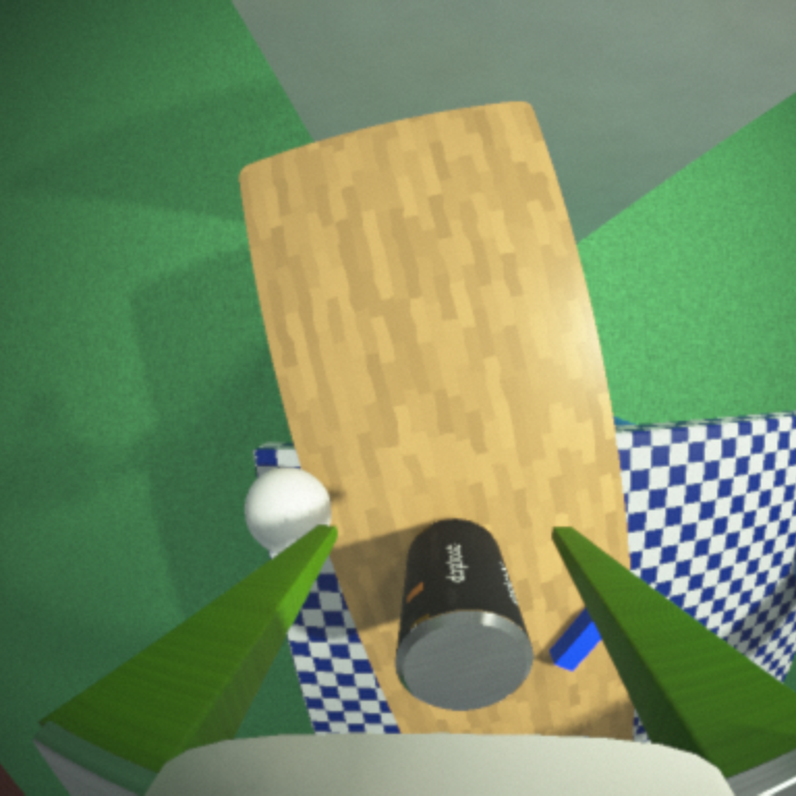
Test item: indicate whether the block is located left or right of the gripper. right
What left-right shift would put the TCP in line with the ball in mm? 92 left
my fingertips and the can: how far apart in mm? 51
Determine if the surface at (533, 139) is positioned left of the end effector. no
